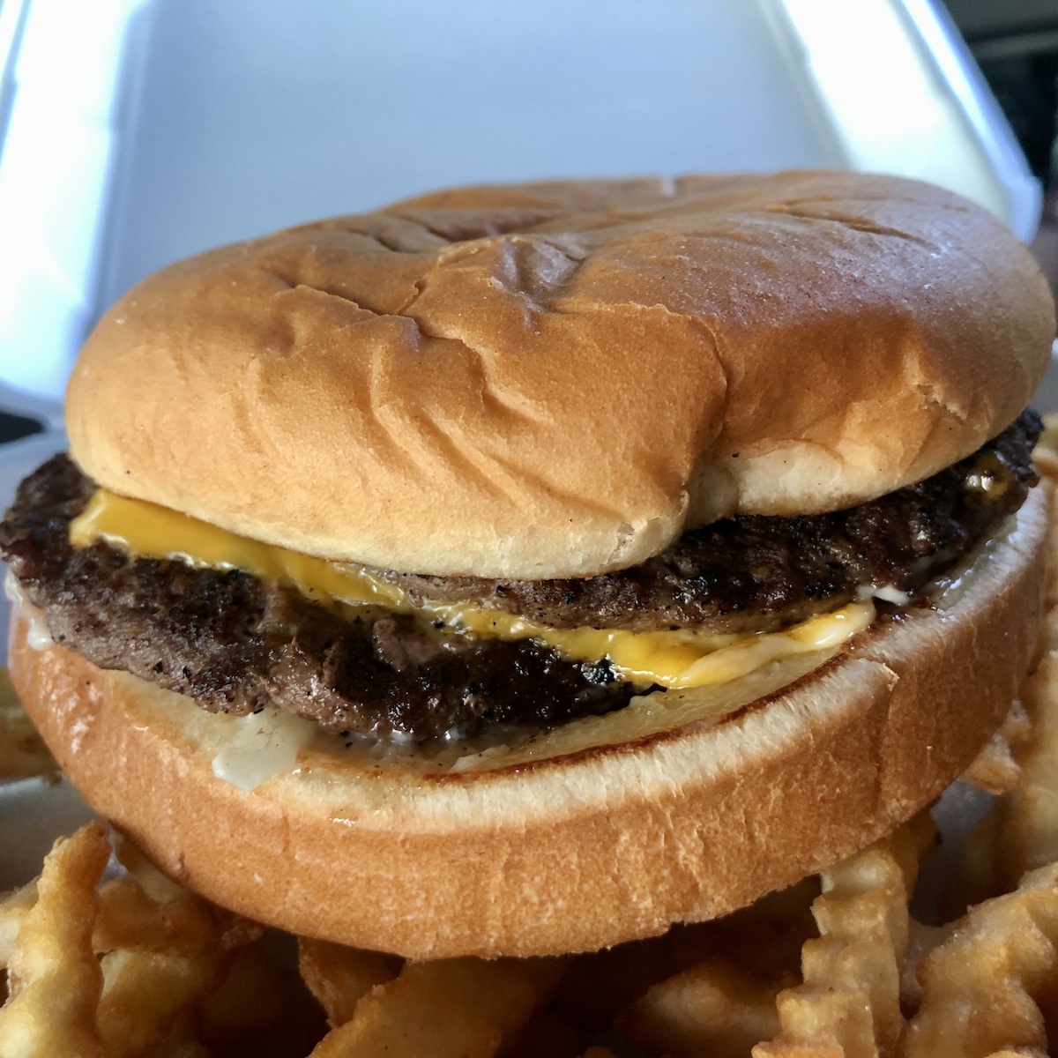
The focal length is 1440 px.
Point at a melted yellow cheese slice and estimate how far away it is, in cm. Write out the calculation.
Location: (482, 622)
Opposite edges: (70, 527), (869, 622)
Size in pixels = √((869 − 70)² + (622 − 527)²) = 805 px
True size ≈ 9.5 cm
Depth = focal length × true size ÷ size in pixels = 1440 × 9.5 ÷ 805 = 17.0 cm
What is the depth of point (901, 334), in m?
0.162
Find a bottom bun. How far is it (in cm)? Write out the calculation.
Location: (566, 805)
Opposite edges: (137, 842), (1003, 716)
Size in pixels = √((1003 − 137)² + (842 − 716)²) = 875 px
True size ≈ 9.9 cm
Depth = focal length × true size ÷ size in pixels = 1440 × 9.9 ÷ 875 = 16.3 cm
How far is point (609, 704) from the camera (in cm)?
16.9
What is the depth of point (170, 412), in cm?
16.9
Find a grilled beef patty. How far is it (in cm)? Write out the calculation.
Location: (774, 555)
Opposite edges: (377, 576), (1033, 480)
Size in pixels = √((1033 − 377)² + (576 − 480)²) = 663 px
True size ≈ 7.6 cm
Depth = focal length × true size ÷ size in pixels = 1440 × 7.6 ÷ 663 = 16.5 cm
